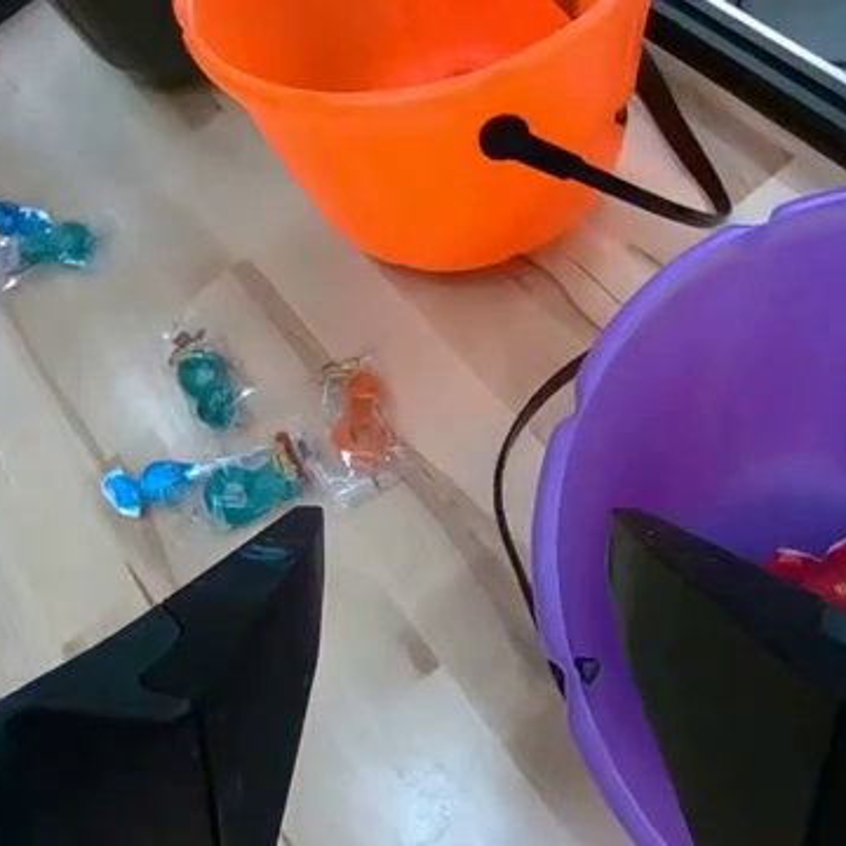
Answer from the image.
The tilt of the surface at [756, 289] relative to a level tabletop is 81°.
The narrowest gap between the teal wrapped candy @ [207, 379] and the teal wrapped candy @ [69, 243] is 9.7 cm.
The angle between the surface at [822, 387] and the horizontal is 78°.
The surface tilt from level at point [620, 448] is 81°.
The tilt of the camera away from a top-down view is 25°.
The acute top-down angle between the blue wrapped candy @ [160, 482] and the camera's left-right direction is 4°.
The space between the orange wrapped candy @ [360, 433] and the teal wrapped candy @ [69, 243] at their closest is 16.7 cm.
